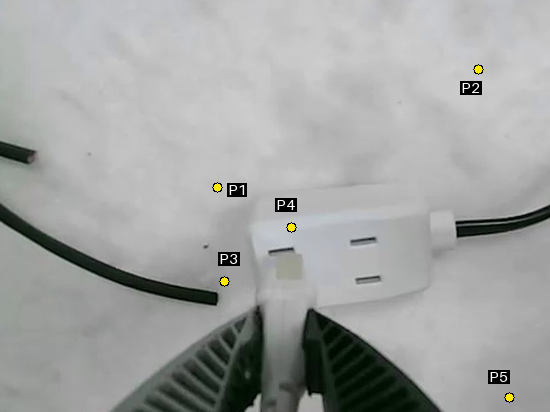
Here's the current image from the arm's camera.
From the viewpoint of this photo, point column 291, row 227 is 13.2 centimetres away.
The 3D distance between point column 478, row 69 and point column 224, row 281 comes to 8.6 centimetres.
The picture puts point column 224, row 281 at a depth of 15.0 centimetres.
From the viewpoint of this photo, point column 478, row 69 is 12.3 centimetres away.
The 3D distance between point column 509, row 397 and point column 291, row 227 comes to 10.0 centimetres.
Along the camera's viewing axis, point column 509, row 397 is 16.9 centimetres out.
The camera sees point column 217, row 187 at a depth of 13.7 centimetres.
